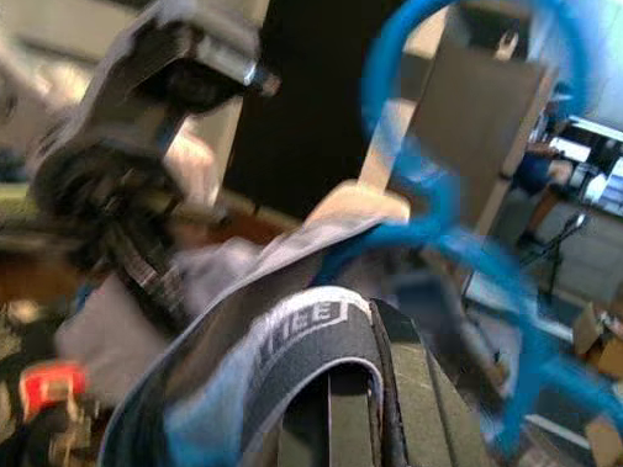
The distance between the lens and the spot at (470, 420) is 71 millimeters.
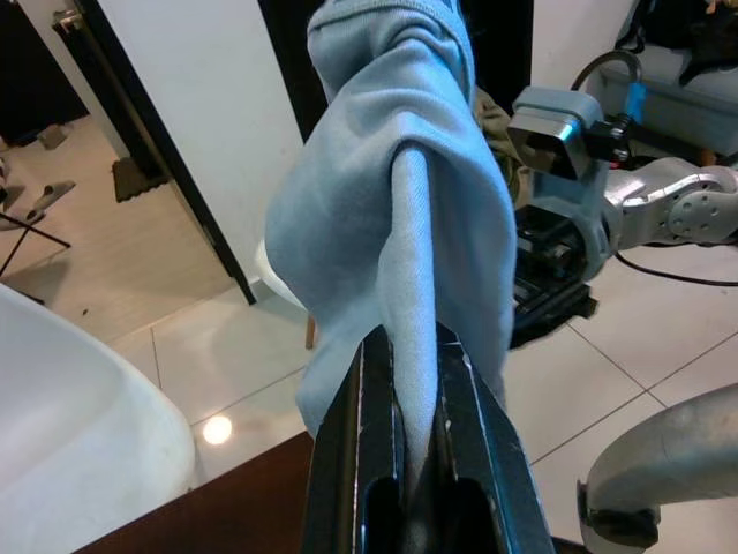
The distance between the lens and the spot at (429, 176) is 97 millimeters.
